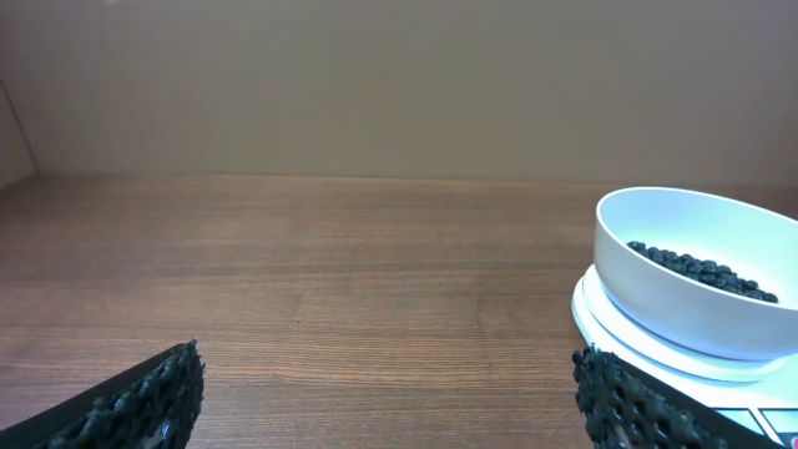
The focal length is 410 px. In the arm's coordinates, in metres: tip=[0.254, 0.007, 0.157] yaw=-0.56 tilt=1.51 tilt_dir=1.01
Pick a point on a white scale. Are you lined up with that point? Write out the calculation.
White scale: pixel (746, 388)
Where the gripper would land if lowered vertically: below the picture
Gap right in the picture ~ 0.235 m
Gap up in the picture ~ 0.116 m
Picture right, in the arm's axes = (cos(yaw), sin(yaw)) = (cos(-0.56), sin(-0.56)) = (0.847, -0.531)
Picture up, in the arm's axes = (-sin(yaw), cos(yaw)) = (0.531, 0.847)
Move = gap right * picture right + gap up * picture up = 0.235 * (0.847, -0.531) + 0.116 * (0.531, 0.847) = (0.261, -0.027) m
Goal = tip + move = (0.254, 0.007) + (0.261, -0.027) = (0.515, -0.020) m
Distance to move = sqrt(0.261**2 + (-0.027)**2) = 0.262 m
Lined up (within 0.02 m)? 0.262 >= 0.02, so no
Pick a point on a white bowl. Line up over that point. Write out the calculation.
White bowl: pixel (730, 326)
Where the gripper would land if lowered vertically: below the picture
Gap right in the picture ~ 0.200 m
Gap up in the picture ~ 0.115 m
Picture right, in the arm's axes = (cos(yaw), sin(yaw)) = (cos(-0.56), sin(-0.56)) = (0.847, -0.531)
Picture up, in the arm's axes = (-sin(yaw), cos(yaw)) = (0.531, 0.847)
Move = gap right * picture right + gap up * picture up = 0.200 * (0.847, -0.531) + 0.115 * (0.531, 0.847) = (0.230, -0.009) m
Goal = tip + move = (0.254, 0.007) + (0.230, -0.009) = (0.484, -0.002) m
Distance to move = sqrt(0.230**2 + (-0.009)**2) = 0.230 m
Lined up before the move (within 0.02 m)? 0.230 >= 0.02, so no
